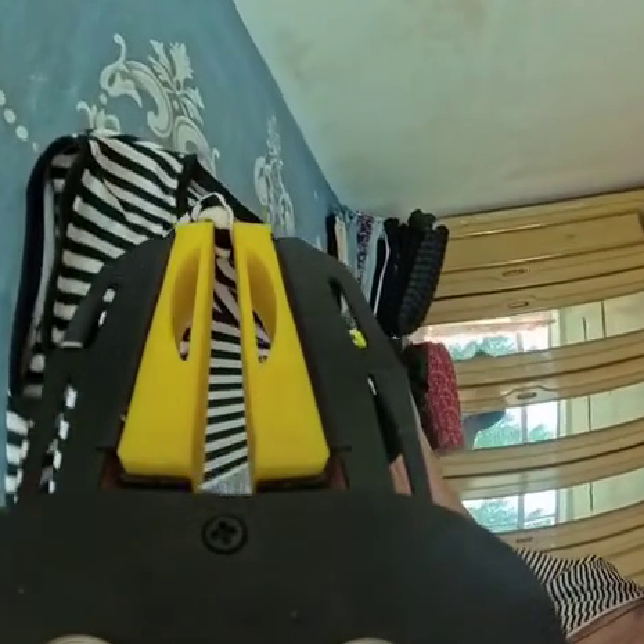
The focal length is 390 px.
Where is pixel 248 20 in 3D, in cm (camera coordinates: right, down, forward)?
(-12.4, -62.6, 64.4)

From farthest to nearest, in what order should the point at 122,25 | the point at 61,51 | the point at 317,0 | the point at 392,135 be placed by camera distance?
the point at 392,135 > the point at 317,0 > the point at 122,25 > the point at 61,51

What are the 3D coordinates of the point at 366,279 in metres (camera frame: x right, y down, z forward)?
(0.150, -0.140, 1.316)

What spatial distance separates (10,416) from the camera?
0.635 feet

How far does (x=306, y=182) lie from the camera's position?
42.20 inches

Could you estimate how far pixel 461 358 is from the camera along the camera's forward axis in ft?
5.617

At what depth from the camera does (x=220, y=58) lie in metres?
0.515

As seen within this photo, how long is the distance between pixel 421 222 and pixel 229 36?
0.919 meters

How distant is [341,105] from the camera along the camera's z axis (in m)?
0.988

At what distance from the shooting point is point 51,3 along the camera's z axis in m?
0.190

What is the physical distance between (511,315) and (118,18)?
1726mm

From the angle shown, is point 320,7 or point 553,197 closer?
point 320,7

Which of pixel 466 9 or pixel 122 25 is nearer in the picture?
pixel 122 25

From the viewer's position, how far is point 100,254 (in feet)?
0.830

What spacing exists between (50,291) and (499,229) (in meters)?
1.823

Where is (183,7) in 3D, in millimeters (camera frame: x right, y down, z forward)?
(-171, -429, 394)

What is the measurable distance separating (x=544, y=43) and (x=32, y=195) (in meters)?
1.139

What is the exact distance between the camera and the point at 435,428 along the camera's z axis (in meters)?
1.298

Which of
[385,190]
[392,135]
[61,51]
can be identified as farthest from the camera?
[385,190]

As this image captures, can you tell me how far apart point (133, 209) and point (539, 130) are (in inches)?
53.59

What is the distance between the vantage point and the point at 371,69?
2.791 ft

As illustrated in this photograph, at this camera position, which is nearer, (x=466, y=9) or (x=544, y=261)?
(x=466, y=9)

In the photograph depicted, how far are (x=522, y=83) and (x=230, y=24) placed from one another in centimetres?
84.2
